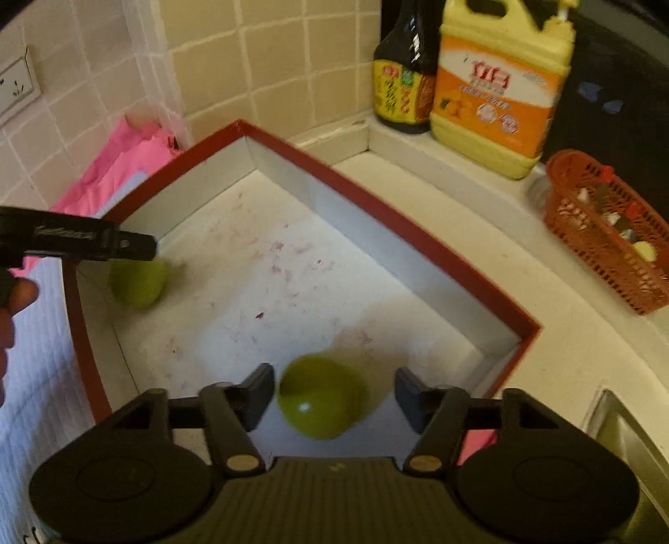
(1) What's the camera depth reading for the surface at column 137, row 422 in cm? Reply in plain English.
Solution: The depth is 6.9 cm.
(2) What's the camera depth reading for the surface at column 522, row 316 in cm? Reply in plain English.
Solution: The depth is 14.3 cm.
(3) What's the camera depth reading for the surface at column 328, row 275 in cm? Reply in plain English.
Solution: The depth is 24.7 cm.
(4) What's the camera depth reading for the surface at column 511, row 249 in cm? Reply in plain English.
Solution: The depth is 32.3 cm.
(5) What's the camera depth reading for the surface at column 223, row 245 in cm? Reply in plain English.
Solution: The depth is 27.2 cm.
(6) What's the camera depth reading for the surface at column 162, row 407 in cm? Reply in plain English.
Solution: The depth is 7.3 cm.
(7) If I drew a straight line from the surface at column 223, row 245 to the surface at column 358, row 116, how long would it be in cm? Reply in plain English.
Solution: They're about 28.0 cm apart.
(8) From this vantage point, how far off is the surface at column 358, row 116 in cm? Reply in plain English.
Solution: I'd estimate 39.5 cm.
